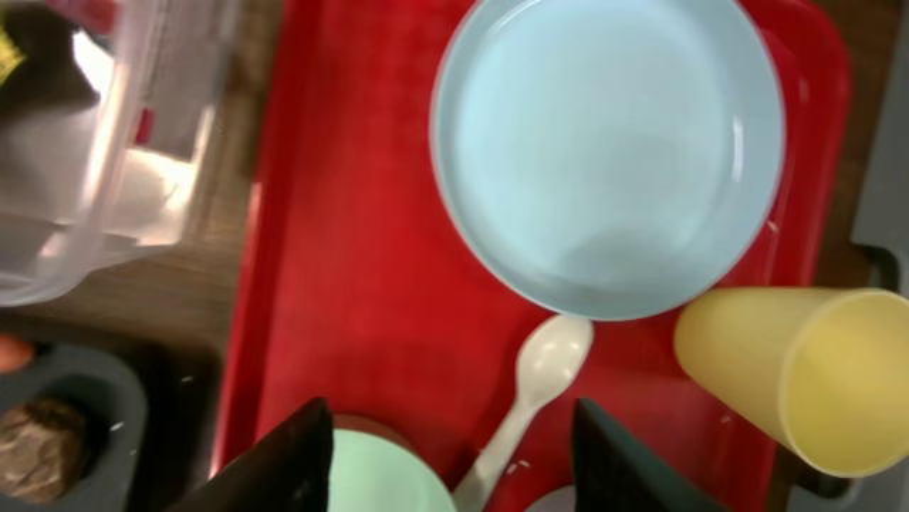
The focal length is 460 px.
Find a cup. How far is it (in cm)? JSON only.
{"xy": [828, 388], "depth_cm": 22.1}
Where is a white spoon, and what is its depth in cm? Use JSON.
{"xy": [557, 346], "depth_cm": 24.0}
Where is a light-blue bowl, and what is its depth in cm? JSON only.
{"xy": [607, 107], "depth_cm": 24.5}
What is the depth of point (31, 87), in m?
0.210
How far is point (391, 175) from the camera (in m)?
0.234
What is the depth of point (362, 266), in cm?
23.5
